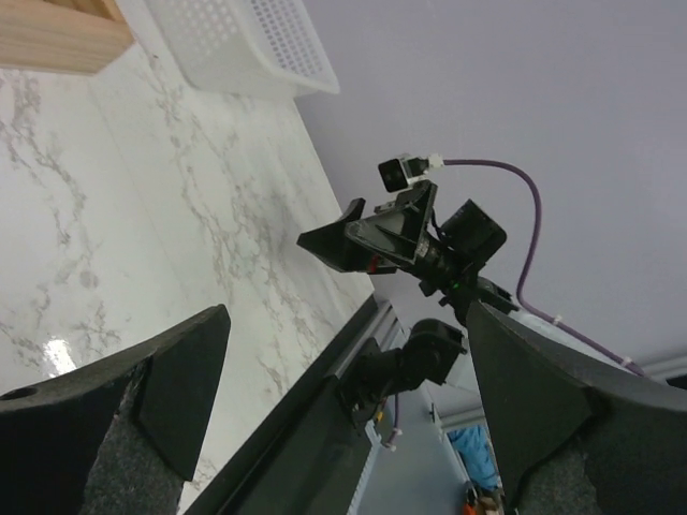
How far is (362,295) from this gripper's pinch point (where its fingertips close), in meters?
0.620

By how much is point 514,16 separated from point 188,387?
2.882ft

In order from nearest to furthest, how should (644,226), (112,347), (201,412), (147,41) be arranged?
1. (201,412)
2. (112,347)
3. (147,41)
4. (644,226)

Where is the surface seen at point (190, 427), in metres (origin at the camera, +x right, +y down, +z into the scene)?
(-0.044, 0.046, 0.114)

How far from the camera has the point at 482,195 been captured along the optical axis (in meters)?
0.831

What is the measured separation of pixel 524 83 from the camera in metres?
0.777

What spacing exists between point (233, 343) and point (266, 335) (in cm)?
5.9

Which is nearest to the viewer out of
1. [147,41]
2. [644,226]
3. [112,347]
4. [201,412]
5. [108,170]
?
[201,412]

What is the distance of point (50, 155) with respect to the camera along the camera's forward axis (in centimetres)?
28.6

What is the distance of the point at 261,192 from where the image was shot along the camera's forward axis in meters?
0.551

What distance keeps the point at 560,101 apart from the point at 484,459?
779 mm

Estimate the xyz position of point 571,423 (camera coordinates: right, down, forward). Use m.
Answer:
(0.042, 0.031, 0.078)

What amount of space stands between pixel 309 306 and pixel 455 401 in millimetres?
511

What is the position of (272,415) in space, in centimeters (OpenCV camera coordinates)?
(-7.5, 15.1, 40.4)

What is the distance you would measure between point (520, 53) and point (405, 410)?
685mm

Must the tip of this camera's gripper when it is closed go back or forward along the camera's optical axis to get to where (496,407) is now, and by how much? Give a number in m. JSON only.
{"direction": "back", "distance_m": 0.031}

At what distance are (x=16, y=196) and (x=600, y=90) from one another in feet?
2.831

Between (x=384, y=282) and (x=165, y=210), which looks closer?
(x=165, y=210)

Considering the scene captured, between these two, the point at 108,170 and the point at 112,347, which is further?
the point at 108,170

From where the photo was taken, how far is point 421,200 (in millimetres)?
459

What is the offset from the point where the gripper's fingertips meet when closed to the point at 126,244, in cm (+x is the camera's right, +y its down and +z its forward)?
(-16.8, -3.0, 16.8)

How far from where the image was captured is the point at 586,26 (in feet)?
2.420

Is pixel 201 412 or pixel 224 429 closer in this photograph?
pixel 201 412

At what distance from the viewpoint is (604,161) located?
30.12 inches

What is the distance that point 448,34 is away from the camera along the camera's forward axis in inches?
31.34

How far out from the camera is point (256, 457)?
363 mm

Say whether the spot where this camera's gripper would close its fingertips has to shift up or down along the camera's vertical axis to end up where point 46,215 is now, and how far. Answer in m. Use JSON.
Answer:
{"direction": "up", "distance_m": 0.047}
